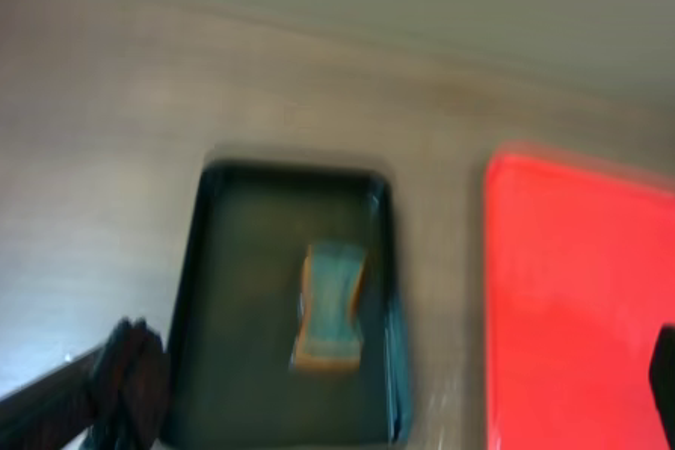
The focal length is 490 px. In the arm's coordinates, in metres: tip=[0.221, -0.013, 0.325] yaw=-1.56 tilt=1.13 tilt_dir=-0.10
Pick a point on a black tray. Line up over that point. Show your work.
Black tray: pixel (251, 403)
Where the gripper would land: below the image
Error right in the image ≈ -0.046 m
Error up in the image ≈ 0.063 m
Image right, in the arm's axes = (cos(yaw), sin(yaw)) = (cos(-1.56), sin(-1.56)) = (0.011, -1.000)
Image up, in the arm's axes = (-sin(yaw), cos(yaw)) = (1.000, 0.011)
Move = error right × image right + error up × image up = -0.046 × (0.011, -1.000) + 0.063 × (1.000, 0.011) = (0.062, 0.047) m
Target = tip + move = (0.221, -0.013) + (0.062, 0.047) = (0.283, 0.034) m
Length of the move = √(0.062² + 0.047²) = 0.078 m
Lined up already (within 0.02 m)? 0.078 ≥ 0.02, so no
